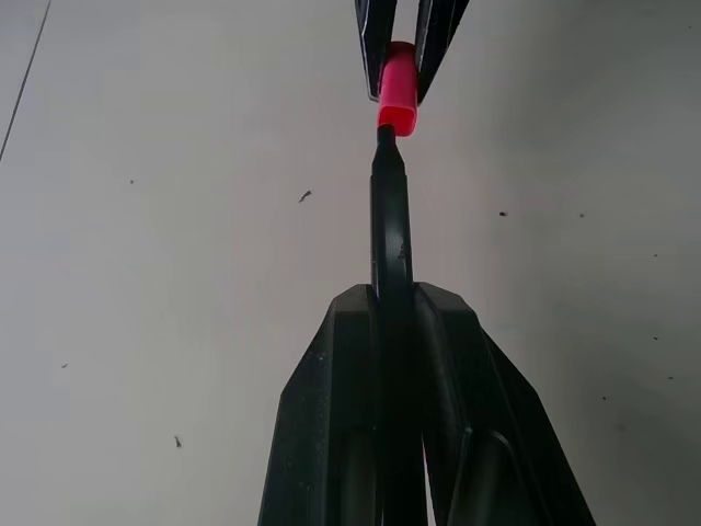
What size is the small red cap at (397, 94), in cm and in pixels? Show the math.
True span ≈ 2.5 cm
Endpoints: (397, 42), (397, 135)
Span in pixels = 135 - 42 = 93 px
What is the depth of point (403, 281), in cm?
8.9
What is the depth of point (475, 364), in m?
0.066
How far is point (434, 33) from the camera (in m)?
0.109
